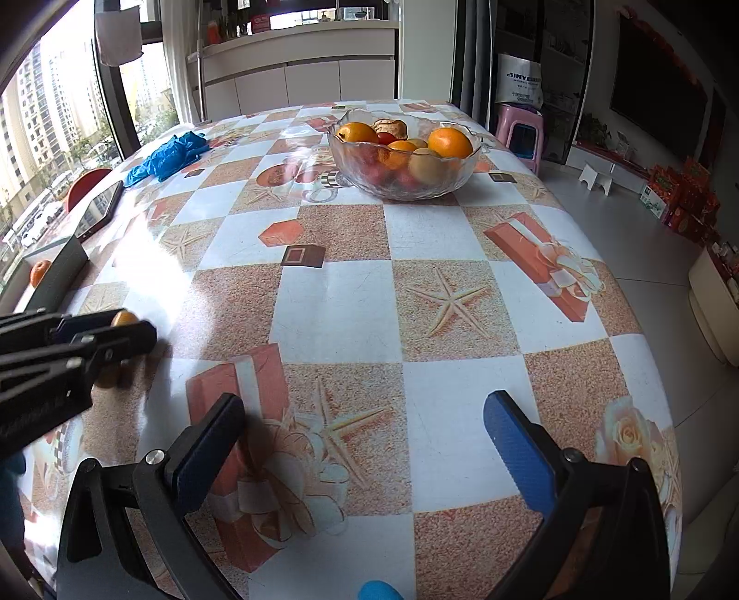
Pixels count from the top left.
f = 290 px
Range to the surface at (301, 104)? Answer in a sentence.
I'd say 47.7 inches.
Checking: how far is the surface at (549, 295) from the surface at (333, 559)? Tell me briefly.
~6.9 inches
Say how far the surface at (564, 463) is from the surface at (173, 285). Answer in a sentence.
It's about 8.6 inches.
Where along the depth axis is the surface at (535, 513), counting from the camera? Answer in a sentence.
It's roughly 3.1 inches from the lens.
How far is the surface at (535, 513) from the surface at (301, 104)? Answer in a sentence.
They're about 67.8 inches apart.
Let me know the depth of the surface at (564, 463). Tell me briefly.
2.3 inches, roughly.
